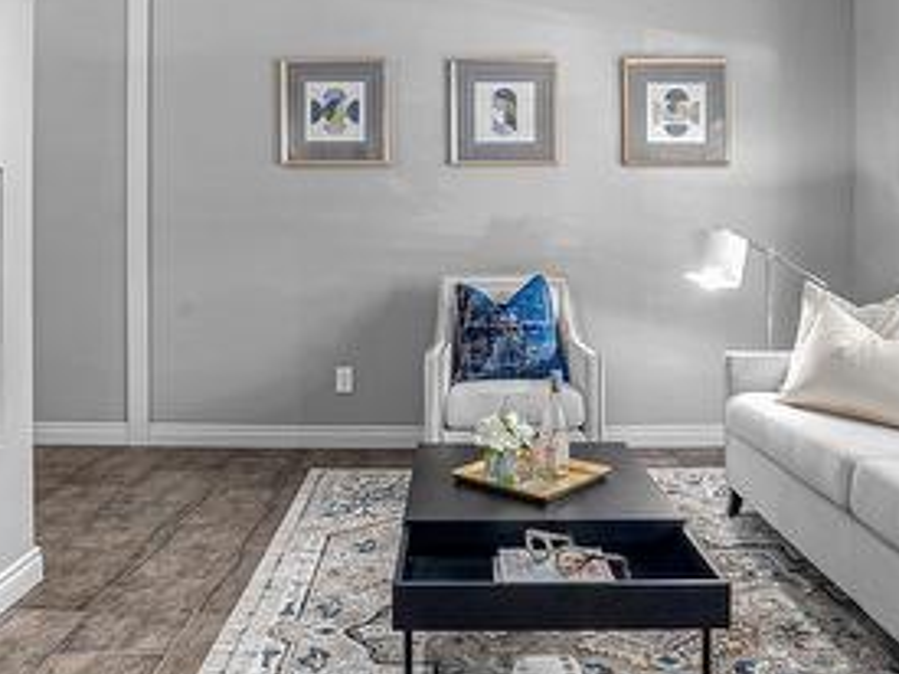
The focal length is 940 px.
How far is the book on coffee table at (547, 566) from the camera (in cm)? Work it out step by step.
Opposite edges: (492, 565), (610, 565)
Physical size: about 25.4 cm
Size in pixels = 610 - 492 = 118 px
Distance = focal length * physical size / size in pixels = 940 * 25.4 / 118 = 202.3 cm
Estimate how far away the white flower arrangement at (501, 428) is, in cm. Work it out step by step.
Opposite edges: (474, 431), (536, 431)
Physical size: about 16.9 cm
Size in pixels = 536 - 474 = 62 px
Distance = focal length * physical size / size in pixels = 940 * 16.9 / 62 = 256.2 cm
